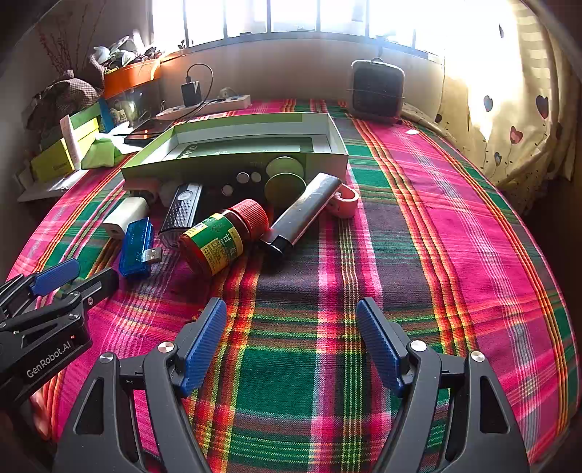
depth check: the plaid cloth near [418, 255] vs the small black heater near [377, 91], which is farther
the small black heater
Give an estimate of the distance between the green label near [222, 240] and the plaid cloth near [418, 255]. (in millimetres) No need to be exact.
138 millimetres
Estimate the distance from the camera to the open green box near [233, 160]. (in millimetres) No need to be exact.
186 millimetres
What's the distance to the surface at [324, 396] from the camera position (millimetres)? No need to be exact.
89 millimetres
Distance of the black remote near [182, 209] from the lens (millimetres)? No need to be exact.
153 millimetres
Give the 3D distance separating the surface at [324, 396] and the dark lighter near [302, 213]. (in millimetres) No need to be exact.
114 millimetres
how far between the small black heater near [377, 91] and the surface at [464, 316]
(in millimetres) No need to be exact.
425 millimetres
